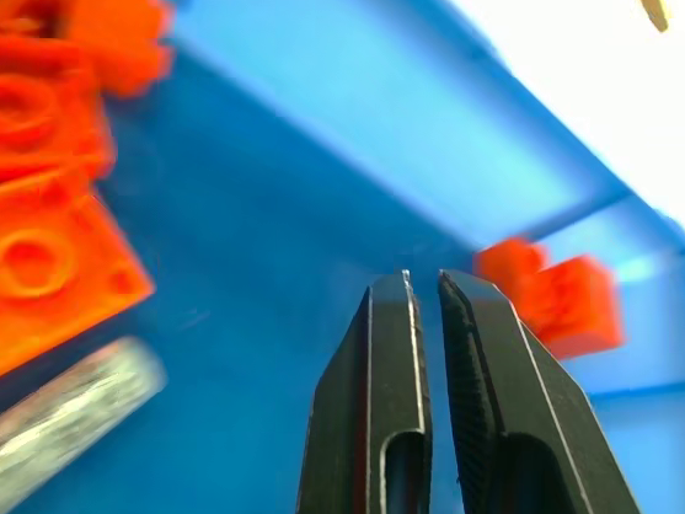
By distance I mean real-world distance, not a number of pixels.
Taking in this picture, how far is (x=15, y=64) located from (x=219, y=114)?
0.058 metres

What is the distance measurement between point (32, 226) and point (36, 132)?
0.024 m

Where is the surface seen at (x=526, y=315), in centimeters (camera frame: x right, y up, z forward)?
(6.8, -2.2, 17.8)

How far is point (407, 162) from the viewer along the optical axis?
7.34 inches

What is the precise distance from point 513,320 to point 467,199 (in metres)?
0.130

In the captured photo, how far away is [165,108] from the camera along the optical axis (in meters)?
0.149

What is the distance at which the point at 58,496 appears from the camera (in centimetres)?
10.3

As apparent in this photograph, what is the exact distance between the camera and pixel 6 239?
0.102 m

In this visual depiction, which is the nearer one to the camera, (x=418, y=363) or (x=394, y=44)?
(x=418, y=363)

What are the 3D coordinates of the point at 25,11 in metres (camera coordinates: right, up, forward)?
(-0.080, 0.062, 0.121)

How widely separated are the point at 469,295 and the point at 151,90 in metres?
0.120

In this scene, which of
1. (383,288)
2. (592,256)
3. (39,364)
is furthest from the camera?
(592,256)

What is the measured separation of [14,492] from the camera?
95 millimetres

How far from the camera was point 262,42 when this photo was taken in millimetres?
155

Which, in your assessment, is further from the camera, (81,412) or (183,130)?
(183,130)

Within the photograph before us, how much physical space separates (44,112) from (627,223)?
0.194m

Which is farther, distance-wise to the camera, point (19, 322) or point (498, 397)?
point (19, 322)

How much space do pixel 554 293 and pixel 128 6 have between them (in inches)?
6.62

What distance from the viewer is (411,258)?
0.191 metres

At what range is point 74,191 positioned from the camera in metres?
0.114

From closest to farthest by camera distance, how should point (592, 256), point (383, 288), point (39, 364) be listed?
point (383, 288), point (39, 364), point (592, 256)

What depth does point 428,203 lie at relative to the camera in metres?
0.202

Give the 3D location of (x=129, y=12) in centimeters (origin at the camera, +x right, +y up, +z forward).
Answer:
(-5.9, 6.8, 13.3)
